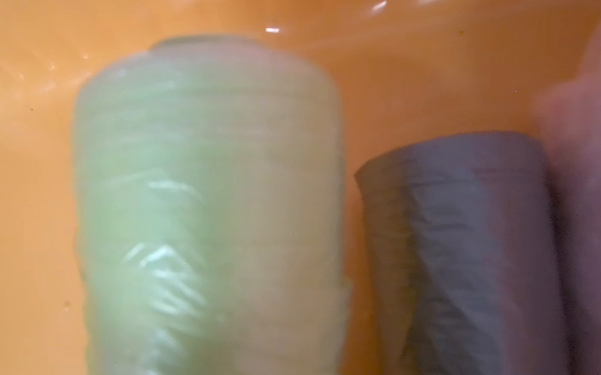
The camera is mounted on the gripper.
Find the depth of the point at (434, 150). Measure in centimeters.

9.8 centimeters

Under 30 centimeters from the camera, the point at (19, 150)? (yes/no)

yes

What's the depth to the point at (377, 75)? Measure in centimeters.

14.7 centimeters

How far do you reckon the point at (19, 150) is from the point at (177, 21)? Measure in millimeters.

106 millimeters

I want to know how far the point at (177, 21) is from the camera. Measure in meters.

0.144 meters

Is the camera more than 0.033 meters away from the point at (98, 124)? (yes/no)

yes

